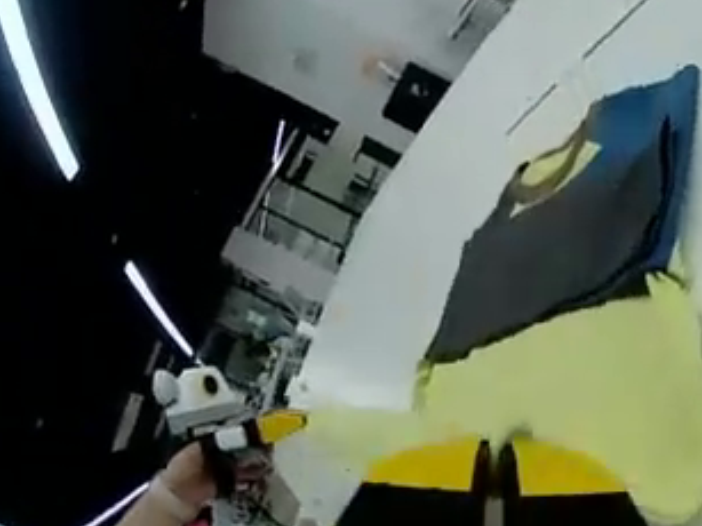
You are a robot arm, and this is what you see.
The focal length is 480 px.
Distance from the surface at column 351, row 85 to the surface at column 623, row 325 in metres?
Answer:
3.234 m
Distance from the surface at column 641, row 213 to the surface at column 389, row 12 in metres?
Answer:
2.995 m
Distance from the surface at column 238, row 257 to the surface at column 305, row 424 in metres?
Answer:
5.931 m
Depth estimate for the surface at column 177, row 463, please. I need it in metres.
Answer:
0.497 m
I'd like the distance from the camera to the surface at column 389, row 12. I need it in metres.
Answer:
2.789 m
